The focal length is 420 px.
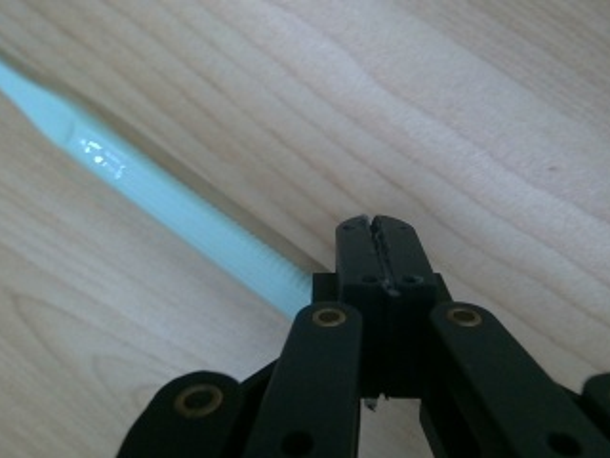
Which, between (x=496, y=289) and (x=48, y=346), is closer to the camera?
(x=496, y=289)

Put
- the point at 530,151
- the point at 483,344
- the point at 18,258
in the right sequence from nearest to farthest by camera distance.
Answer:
1. the point at 483,344
2. the point at 530,151
3. the point at 18,258

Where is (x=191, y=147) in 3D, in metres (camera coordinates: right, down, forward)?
(-0.031, -0.022, 0.117)

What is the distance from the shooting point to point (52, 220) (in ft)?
0.412

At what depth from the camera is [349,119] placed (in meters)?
0.109

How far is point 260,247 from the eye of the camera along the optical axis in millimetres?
114

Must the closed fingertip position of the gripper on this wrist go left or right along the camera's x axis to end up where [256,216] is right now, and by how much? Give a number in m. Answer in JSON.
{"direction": "left", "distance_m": 0.031}

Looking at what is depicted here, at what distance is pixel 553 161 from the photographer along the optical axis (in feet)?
0.328

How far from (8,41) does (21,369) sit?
96 millimetres

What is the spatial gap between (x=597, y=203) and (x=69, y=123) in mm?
143

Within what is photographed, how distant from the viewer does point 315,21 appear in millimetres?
108

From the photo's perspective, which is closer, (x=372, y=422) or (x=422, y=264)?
(x=422, y=264)

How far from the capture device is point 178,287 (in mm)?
120

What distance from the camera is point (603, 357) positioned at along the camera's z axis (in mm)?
101

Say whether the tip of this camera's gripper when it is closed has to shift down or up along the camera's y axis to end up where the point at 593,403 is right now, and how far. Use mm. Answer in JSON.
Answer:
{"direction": "down", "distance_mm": 17}

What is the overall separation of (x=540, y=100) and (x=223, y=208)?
0.287ft

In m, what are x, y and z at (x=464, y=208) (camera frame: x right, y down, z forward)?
(0.042, -0.005, 0.105)

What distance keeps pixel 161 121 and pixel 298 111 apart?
0.039 m

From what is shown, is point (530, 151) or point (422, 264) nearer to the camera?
point (422, 264)

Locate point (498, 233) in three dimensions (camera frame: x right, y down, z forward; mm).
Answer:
(50, 1, 104)

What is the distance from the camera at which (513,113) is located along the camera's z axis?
0.101 metres

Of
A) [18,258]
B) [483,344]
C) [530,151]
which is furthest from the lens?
[18,258]

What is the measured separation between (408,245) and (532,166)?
0.046 metres

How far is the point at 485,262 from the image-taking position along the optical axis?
0.344 feet

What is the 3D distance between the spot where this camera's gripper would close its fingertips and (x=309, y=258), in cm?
1.7

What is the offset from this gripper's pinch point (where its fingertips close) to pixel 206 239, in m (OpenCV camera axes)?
(-0.045, -0.004, 0.005)

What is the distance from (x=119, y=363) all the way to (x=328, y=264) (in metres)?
0.069
